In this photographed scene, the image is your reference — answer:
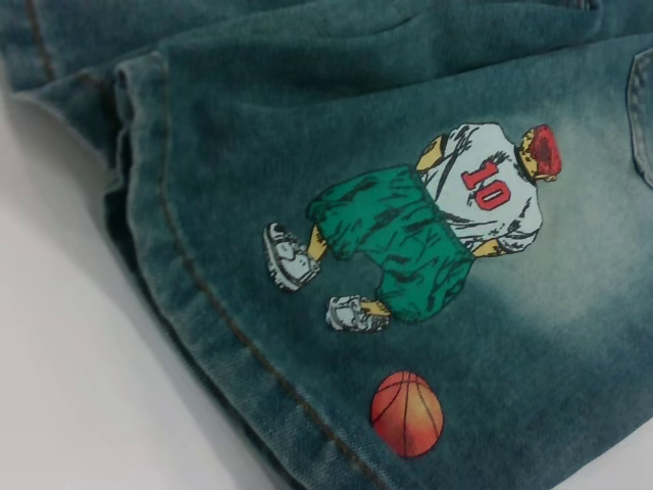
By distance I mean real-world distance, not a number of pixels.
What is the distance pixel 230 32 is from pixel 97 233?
7.5 cm

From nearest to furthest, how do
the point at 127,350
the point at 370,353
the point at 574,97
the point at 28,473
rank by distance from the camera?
the point at 28,473 → the point at 127,350 → the point at 370,353 → the point at 574,97

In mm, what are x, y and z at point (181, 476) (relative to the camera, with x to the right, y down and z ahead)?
(-38, 62, 171)

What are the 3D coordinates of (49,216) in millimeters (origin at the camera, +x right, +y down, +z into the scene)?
(-78, -9, 181)

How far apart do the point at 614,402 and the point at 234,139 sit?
180 mm

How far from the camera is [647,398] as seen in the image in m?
0.257

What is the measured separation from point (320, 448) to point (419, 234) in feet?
0.301

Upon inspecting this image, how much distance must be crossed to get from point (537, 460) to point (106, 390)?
149 millimetres

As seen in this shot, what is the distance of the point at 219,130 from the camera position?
0.653 ft

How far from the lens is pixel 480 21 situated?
264 millimetres

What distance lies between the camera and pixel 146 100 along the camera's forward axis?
0.558 ft

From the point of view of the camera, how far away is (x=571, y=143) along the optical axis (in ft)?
0.973

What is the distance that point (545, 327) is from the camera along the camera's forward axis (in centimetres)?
25.0

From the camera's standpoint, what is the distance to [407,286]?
0.227 meters

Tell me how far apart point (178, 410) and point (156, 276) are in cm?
3.9

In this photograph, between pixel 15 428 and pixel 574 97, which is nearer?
pixel 15 428

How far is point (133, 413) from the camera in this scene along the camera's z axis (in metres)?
0.171

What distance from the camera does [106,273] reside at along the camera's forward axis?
182mm

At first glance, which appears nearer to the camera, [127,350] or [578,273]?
[127,350]

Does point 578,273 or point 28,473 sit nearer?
point 28,473

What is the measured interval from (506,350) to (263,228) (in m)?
0.104

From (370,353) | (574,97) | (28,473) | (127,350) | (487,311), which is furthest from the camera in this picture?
(574,97)

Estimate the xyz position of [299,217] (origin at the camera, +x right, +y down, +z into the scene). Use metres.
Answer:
(-0.007, -0.010, 0.216)
